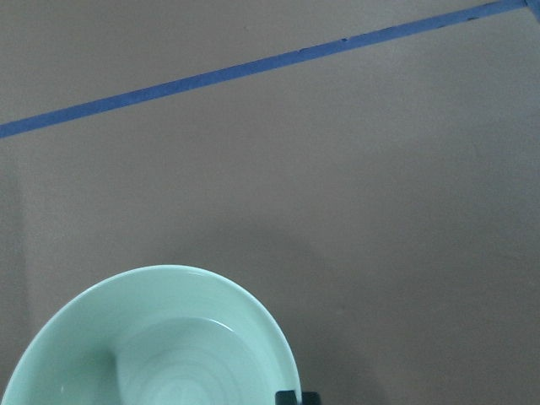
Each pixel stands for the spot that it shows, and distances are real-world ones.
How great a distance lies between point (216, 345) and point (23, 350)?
0.103m

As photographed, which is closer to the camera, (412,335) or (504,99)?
(412,335)

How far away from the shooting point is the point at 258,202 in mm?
227

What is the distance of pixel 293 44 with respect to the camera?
0.875 feet

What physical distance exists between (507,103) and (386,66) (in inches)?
3.14

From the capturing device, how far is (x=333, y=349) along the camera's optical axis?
0.202 m

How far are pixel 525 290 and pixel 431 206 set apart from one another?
0.065m

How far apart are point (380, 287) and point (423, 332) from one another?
0.030m

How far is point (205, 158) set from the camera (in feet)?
0.778

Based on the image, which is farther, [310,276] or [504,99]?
[504,99]

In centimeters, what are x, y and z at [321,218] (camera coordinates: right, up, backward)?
(3.0, -0.8, -22.6)

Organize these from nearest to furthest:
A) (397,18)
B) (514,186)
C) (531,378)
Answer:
(531,378) < (514,186) < (397,18)

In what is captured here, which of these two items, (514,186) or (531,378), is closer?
(531,378)

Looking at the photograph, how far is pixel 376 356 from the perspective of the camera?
0.201 metres

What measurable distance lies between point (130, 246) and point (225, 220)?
5.6 centimetres

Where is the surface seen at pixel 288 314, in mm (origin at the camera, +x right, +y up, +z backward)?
(10, -58, -208)

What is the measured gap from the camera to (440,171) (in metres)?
0.235

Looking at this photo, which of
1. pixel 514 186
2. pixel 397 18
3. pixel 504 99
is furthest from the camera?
pixel 397 18

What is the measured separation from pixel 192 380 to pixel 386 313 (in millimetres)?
105

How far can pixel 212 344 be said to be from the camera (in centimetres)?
19.9

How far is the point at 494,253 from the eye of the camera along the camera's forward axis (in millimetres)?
217

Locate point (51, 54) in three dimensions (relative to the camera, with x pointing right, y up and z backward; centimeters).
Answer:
(-15.0, 10.3, -26.7)

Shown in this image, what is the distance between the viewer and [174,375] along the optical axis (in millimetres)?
196
